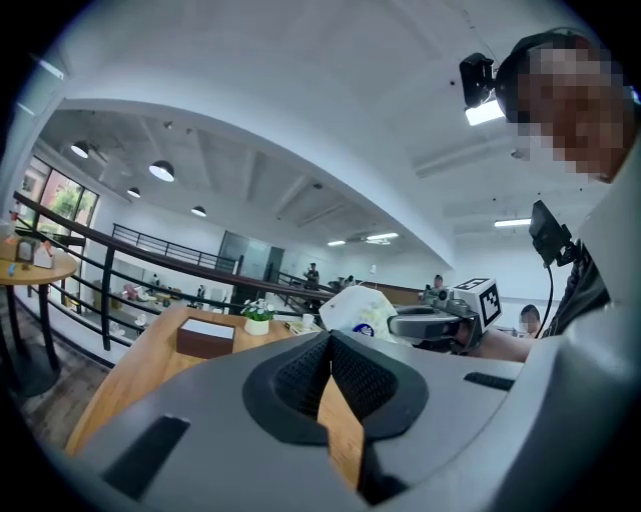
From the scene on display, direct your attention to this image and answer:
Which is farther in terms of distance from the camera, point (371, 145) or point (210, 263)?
point (210, 263)

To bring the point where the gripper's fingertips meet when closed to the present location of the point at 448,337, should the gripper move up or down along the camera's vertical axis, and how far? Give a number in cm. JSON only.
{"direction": "down", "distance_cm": 6.7}

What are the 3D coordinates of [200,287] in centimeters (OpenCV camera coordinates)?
(-494.6, 128.1, 501.1)

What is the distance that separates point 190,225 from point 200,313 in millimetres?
6698

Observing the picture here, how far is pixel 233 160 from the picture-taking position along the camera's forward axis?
339.6cm

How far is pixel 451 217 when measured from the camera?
3.287 meters

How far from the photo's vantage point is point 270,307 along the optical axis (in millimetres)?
768

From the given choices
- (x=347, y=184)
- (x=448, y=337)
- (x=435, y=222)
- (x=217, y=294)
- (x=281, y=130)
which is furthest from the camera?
(x=217, y=294)

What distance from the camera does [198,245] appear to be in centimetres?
524.1

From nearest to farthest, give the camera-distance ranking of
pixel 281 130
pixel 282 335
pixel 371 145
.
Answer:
pixel 282 335, pixel 281 130, pixel 371 145

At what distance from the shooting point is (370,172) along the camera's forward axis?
1.896m

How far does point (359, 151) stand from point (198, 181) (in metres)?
5.904

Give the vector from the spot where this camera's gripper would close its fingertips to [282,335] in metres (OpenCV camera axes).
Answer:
(-0.257, 0.428, 0.721)

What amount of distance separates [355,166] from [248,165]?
3.311 m

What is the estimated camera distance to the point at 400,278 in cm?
521.1

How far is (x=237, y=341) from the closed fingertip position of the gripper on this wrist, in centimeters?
74.3

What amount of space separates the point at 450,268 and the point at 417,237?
2.542m

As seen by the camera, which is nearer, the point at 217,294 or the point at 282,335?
the point at 282,335

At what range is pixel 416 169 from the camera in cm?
250.4

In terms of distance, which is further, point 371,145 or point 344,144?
point 371,145

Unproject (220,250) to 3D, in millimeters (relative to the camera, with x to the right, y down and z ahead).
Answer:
(-4413, -220, 5720)

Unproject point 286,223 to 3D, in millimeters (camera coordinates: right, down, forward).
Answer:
(-1671, -1438, 6554)

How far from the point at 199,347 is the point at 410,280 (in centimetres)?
573.2

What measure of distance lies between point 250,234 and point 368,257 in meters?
5.043

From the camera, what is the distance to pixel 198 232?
5.249 meters

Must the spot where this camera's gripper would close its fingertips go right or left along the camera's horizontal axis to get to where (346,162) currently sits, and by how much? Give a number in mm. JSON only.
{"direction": "right", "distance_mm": 254}

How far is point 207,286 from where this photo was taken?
5.170 metres
